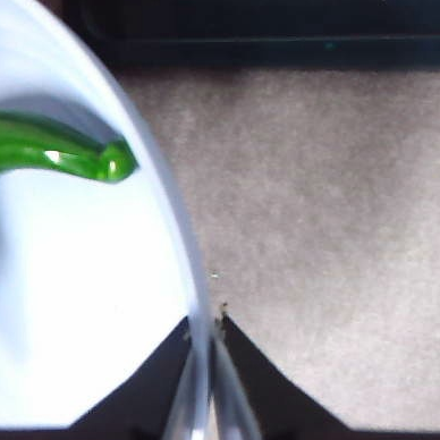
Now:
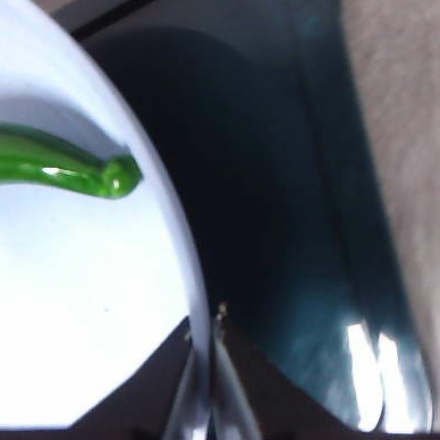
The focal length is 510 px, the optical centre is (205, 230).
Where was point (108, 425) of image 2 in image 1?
on the gripper
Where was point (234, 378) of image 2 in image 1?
on the gripper
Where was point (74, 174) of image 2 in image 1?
moved
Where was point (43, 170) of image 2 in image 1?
moved
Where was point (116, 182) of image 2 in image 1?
moved
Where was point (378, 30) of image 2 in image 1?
out of view
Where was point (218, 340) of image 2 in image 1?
on the gripper
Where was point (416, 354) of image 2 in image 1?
out of view
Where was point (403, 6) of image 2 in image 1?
out of view
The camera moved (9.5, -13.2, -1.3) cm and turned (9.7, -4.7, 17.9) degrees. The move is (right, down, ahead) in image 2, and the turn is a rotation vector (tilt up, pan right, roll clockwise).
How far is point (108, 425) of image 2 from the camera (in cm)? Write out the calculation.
Match in image 1: it moves with the camera, so can't triangulate
Estimated depth ≈ 7.9 cm
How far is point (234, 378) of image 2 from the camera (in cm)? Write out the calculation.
Match in image 1: it moves with the camera, so can't triangulate
Estimated depth ≈ 9.7 cm
